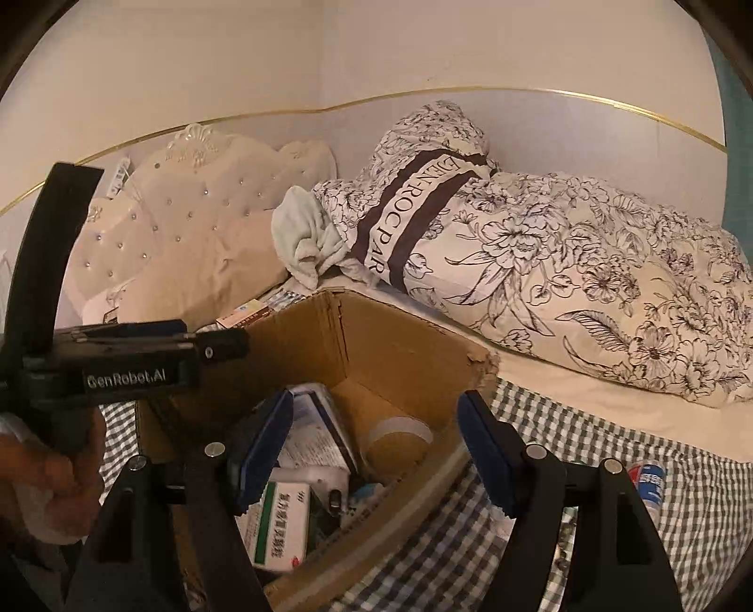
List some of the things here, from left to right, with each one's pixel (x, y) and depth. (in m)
beige pillow: [198, 279]; 0.549 m
tufted cream headboard: [207, 178]; 1.054 m
light green towel: [305, 239]; 0.680 m
white plastic device: [330, 484]; 0.236 m
brown cardboard box: [378, 361]; 0.352 m
clear tape roll: [402, 424]; 0.316 m

